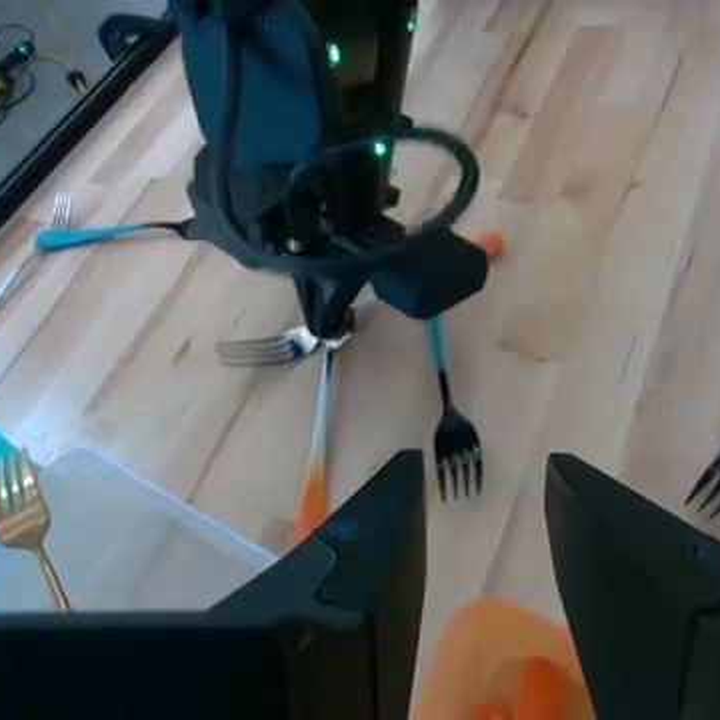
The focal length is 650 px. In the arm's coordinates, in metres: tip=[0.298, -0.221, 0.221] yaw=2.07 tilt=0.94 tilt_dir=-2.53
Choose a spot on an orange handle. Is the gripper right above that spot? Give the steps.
Orange handle: pixel (313, 501)
Going straight down, the gripper lands at: (530, 674)
Error right in the image ~ -0.116 m
Error up in the image ~ 0.098 m
Image right, in the arm's axes = (cos(yaw), sin(yaw)) = (cos(2.07), sin(2.07)) = (-0.479, 0.878)
Image up, in the arm's axes = (-sin(yaw), cos(yaw)) = (-0.878, -0.479)
Move = error right * image right + error up * image up = -0.116 * (-0.479, 0.878) + 0.098 * (-0.878, -0.479) = (-0.030, -0.149) m
Goal = tip + move = (0.298, -0.221) + (-0.030, -0.149) = (0.268, -0.370) m
Distance to move = sqrt((-0.030)**2 + (-0.149)**2) = 0.152 m
Lined up (within 0.02 m)? 0.152 >= 0.02, so no
